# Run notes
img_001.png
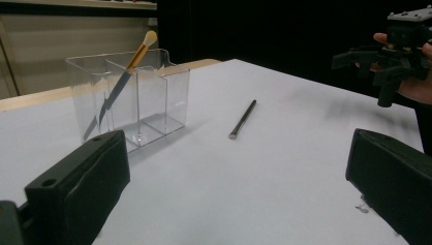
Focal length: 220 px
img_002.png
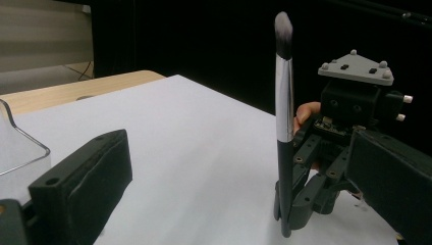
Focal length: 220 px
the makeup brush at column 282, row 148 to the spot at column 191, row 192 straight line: 18 cm
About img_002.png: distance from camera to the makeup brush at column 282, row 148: 10 cm
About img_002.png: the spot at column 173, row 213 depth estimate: 23 cm
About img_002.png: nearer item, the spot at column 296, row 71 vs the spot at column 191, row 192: The spot at column 191, row 192
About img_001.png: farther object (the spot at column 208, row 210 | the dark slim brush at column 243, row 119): The dark slim brush at column 243, row 119
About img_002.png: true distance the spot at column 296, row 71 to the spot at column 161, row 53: 80 cm
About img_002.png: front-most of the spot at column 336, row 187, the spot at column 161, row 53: The spot at column 336, row 187
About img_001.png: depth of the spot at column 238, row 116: 39 cm
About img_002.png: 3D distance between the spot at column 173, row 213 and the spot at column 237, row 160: 14 cm
